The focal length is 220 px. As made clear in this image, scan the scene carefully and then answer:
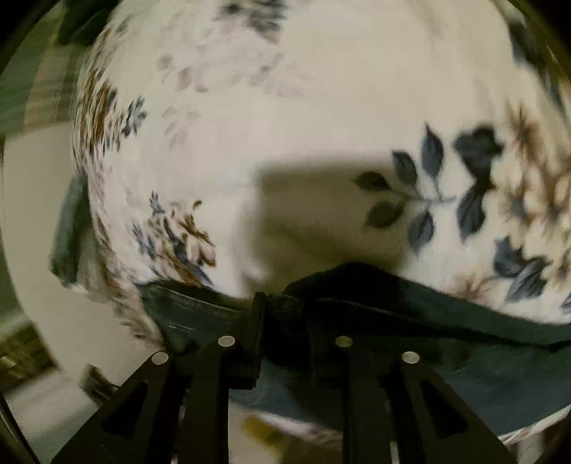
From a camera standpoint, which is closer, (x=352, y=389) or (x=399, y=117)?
(x=352, y=389)

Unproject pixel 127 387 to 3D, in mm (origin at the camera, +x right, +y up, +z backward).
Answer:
(-49, -46, -43)

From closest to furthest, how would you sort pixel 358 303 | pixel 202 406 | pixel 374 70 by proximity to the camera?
pixel 202 406 → pixel 374 70 → pixel 358 303

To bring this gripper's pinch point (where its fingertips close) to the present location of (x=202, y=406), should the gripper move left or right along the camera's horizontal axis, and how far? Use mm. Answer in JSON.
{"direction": "left", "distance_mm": 23}

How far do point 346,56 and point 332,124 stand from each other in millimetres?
42

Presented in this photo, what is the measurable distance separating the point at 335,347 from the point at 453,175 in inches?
3.80

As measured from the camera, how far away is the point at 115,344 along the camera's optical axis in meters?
0.619

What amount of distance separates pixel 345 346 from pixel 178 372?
0.061 metres

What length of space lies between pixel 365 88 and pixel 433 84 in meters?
0.035

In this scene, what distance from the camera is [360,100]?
0.288ft

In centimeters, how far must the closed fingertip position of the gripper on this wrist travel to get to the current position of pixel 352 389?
8.2

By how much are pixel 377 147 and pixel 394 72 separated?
0.043 m

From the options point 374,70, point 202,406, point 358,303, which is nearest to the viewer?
point 202,406

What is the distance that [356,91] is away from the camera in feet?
0.285

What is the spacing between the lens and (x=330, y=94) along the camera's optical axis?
0.093 metres

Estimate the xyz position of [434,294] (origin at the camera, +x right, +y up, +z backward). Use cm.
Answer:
(8.7, -3.2, -10.2)

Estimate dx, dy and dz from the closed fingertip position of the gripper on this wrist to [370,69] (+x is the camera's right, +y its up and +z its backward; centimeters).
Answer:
(4.2, 12.1, 5.1)

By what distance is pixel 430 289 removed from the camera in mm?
104

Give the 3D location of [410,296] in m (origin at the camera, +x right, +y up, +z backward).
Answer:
(0.072, -0.032, -0.108)

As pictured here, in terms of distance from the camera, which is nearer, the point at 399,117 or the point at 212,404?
the point at 212,404

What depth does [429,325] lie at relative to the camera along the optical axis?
105 mm

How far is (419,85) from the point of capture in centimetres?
6.9

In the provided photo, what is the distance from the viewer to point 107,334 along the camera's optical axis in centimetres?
60.6

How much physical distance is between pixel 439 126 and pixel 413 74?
29 mm

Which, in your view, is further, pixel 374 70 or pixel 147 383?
pixel 374 70

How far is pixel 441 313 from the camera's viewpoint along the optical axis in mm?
100
